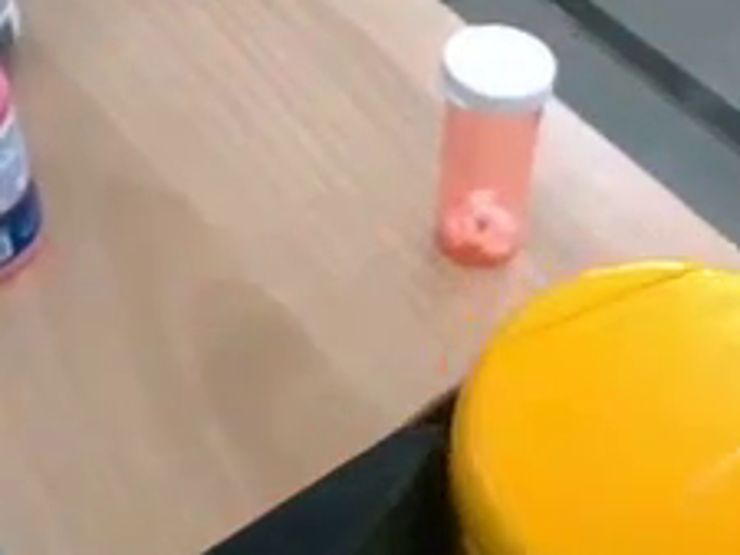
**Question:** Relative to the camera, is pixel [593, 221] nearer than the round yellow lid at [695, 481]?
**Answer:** nope

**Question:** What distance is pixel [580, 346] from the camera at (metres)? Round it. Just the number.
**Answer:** 0.09

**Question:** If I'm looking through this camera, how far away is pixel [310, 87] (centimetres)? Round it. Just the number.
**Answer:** 33

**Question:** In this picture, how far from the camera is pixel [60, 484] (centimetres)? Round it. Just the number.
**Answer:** 25

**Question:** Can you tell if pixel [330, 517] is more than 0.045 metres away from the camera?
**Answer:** yep

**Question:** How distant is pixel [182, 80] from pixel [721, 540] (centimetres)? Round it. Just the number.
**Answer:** 28

